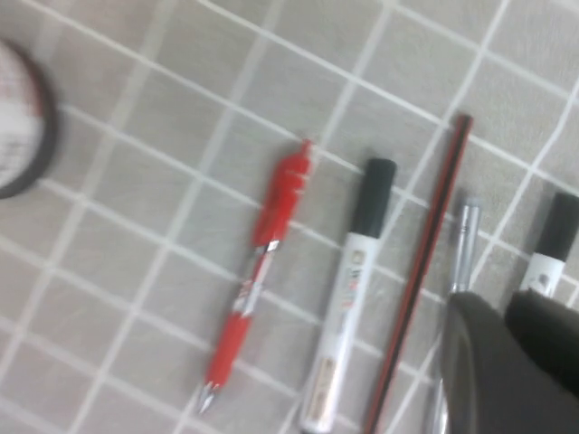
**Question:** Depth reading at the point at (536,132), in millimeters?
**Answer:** About 270 millimeters.

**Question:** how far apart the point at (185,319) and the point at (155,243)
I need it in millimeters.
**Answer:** About 43 millimeters.

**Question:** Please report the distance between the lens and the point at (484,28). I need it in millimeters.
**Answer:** About 267 millimeters.

